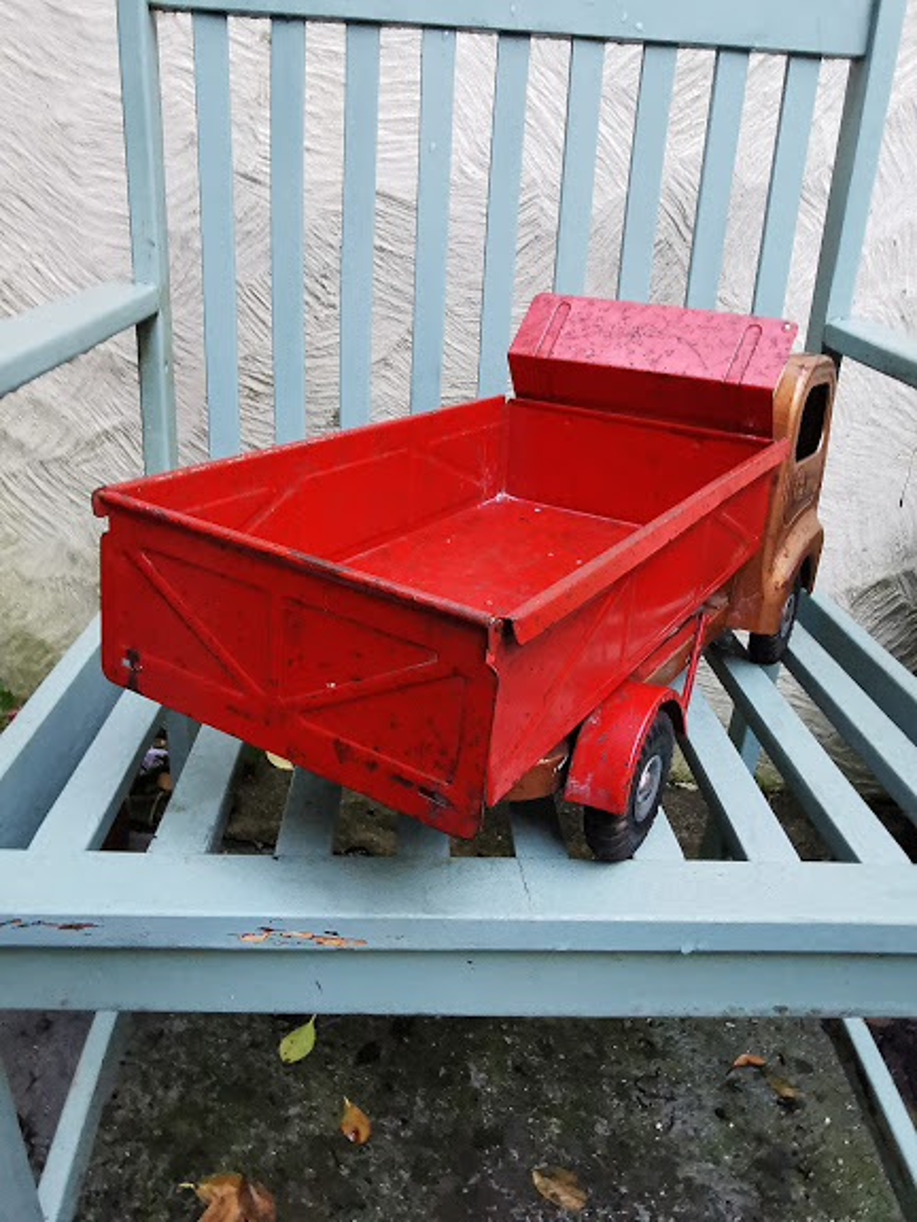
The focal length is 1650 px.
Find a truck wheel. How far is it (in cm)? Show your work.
Pixel: (639, 800)
Edges: (601, 860), (671, 724)
Apparent size = sqrt((671 - 601)^2 + (860 - 724)^2) = 153 px
True size ≈ 6.9 cm
Depth = focal length * true size / apparent size = 1650 * 6.9 / 153 = 74.4 cm
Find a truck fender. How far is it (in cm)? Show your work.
Pixel: (616, 743)
Edges: (580, 800), (654, 684)
Apparent size = sqrt((654 - 580)^2 + (800 - 684)^2) = 138 px
True size ≈ 6.1 cm
Depth = focal length * true size / apparent size = 1650 * 6.1 / 138 = 72.9 cm
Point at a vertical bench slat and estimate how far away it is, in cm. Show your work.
Pixel: (215, 230)
Edges: (206, 13), (223, 455)
Apparent size = sqrt((223 - 206)^2 + (455 - 13)^2) = 442 px
True size ≈ 27.2 cm
Depth = focal length * true size / apparent size = 1650 * 27.2 / 442 = 101.5 cm
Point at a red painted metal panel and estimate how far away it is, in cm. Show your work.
Pixel: (652, 361)
Edges: (512, 344), (780, 374)
Apparent size = sqrt((780 - 512)^2 + (374 - 344)^2) = 270 px
True size ≈ 15.5 cm
Depth = focal length * true size / apparent size = 1650 * 15.5 / 270 = 94.7 cm
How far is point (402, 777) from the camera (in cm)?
67.2
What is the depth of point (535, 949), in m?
0.711
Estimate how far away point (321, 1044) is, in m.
1.136
